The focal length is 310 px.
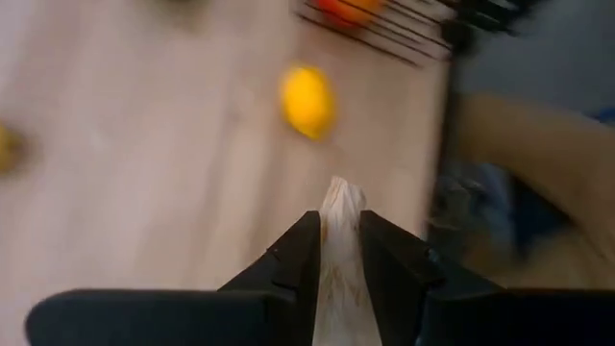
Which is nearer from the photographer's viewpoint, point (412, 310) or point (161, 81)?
point (412, 310)

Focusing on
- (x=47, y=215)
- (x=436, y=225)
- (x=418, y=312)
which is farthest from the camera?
(x=436, y=225)

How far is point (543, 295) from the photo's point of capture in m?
0.035

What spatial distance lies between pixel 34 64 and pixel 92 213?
142mm

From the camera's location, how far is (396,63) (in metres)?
0.365

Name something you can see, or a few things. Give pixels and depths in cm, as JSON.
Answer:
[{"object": "white garlic bulb", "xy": [341, 213], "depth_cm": 10.8}]

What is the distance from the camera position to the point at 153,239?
0.280 metres

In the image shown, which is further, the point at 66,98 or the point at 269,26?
the point at 269,26

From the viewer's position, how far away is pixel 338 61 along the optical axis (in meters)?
0.346

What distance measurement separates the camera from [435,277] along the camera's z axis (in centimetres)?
6.2

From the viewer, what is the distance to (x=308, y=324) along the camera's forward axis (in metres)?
0.074

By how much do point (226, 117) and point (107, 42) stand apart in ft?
0.421

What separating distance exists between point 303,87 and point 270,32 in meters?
0.094

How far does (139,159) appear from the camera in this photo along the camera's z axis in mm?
285

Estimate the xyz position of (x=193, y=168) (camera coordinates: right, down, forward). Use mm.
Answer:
(-111, -7, 295)

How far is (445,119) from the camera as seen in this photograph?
14.65 inches

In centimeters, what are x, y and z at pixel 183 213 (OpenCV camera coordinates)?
(-11.8, 3.5, 28.8)

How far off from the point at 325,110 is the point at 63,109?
23.4 centimetres
